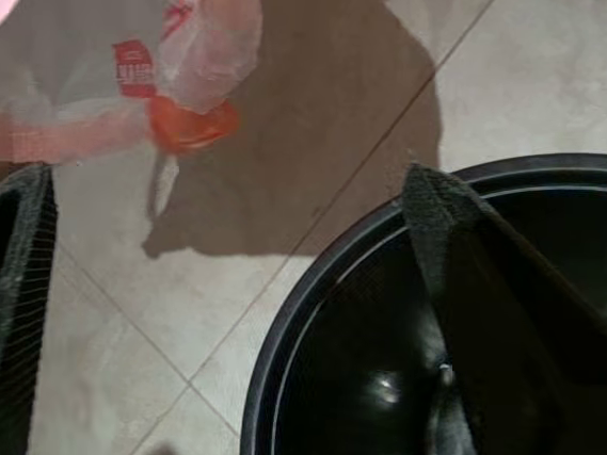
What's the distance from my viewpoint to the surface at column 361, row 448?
Around 43.5 centimetres.
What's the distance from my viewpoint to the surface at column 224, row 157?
Around 67.9 centimetres.
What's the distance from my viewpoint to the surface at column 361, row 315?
Around 39.3 centimetres.
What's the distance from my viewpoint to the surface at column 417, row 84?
Around 64.9 centimetres.
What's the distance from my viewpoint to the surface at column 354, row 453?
Around 42.7 centimetres.
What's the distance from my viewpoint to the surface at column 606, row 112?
Around 58.5 centimetres.
